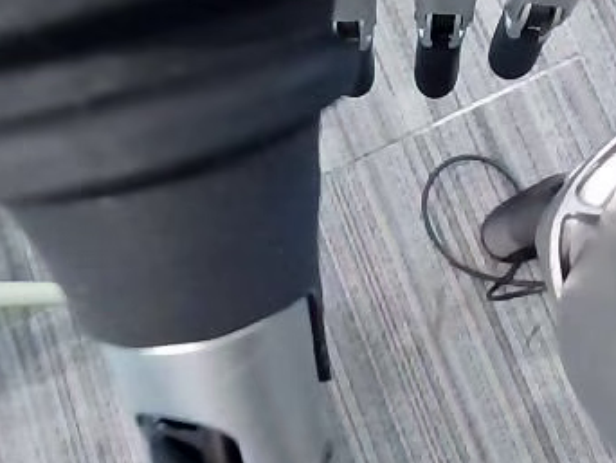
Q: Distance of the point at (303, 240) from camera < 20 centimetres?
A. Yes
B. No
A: A.
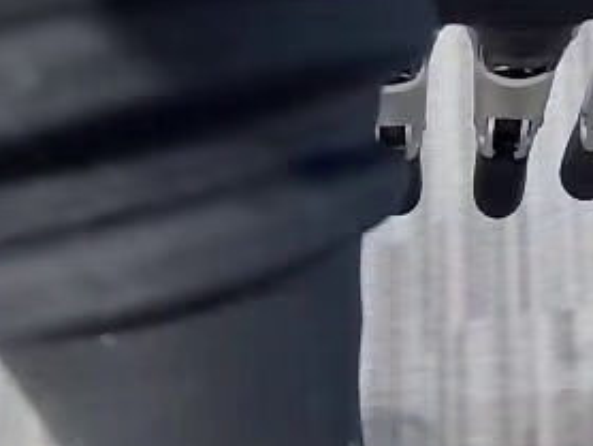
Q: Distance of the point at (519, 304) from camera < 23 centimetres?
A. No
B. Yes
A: A.
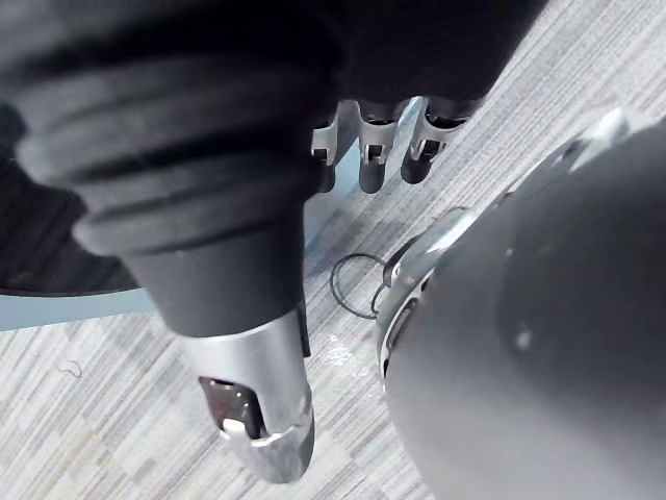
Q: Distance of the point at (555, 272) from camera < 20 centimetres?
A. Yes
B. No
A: A.
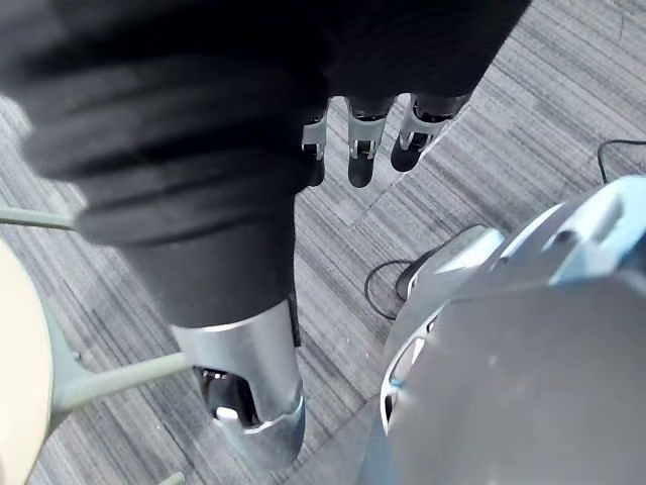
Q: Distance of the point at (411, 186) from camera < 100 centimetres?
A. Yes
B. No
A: A.
